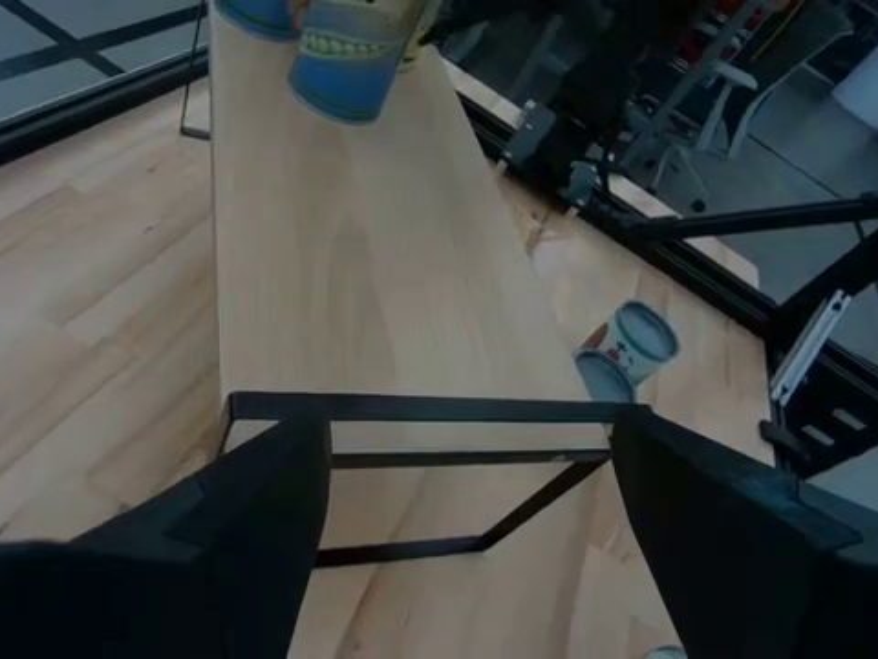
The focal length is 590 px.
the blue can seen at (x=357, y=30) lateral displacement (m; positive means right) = -0.054
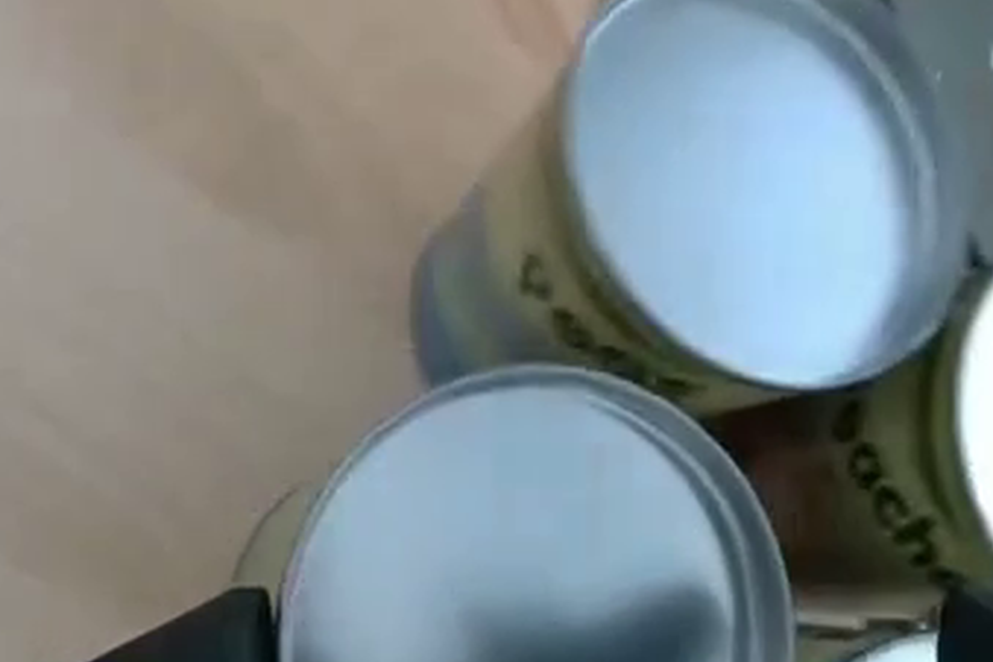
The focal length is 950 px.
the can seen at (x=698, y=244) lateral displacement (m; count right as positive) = +0.013
